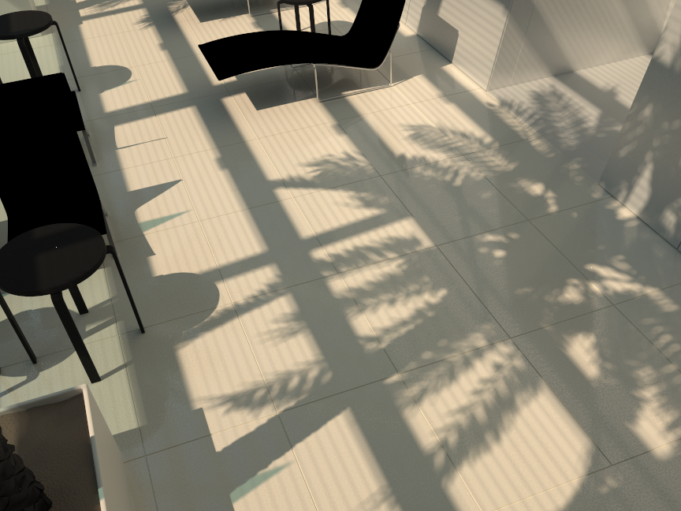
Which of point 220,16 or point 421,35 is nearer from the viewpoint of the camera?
point 421,35

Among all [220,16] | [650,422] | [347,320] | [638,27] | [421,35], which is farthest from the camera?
[220,16]

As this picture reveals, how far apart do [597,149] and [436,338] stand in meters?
2.91

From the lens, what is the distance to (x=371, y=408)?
4.16 metres

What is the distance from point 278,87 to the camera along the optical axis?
784 cm

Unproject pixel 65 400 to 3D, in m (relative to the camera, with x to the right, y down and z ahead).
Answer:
(-1.45, 0.76, 3.58)

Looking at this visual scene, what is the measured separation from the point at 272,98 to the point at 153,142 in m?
1.38

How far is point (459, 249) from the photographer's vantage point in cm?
538

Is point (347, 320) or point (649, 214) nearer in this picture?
point (347, 320)

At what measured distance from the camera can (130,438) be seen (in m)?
4.09

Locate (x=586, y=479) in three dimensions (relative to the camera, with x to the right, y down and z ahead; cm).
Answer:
(137, 124, 365)

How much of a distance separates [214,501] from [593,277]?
3.13 metres

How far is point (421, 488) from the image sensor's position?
367cm

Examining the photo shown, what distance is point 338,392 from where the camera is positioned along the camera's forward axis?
4.28 metres

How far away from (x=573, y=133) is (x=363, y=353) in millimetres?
3460

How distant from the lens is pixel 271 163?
6590mm

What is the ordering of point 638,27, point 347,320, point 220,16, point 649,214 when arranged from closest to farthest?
point 347,320, point 649,214, point 638,27, point 220,16

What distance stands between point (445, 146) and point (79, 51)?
4934 millimetres

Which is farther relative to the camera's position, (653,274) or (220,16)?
(220,16)

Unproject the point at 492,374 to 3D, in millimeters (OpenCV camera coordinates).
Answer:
(973, 754, 4324)

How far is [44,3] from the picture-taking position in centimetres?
1036

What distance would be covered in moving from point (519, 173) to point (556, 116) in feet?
3.72

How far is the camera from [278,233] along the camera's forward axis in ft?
18.7
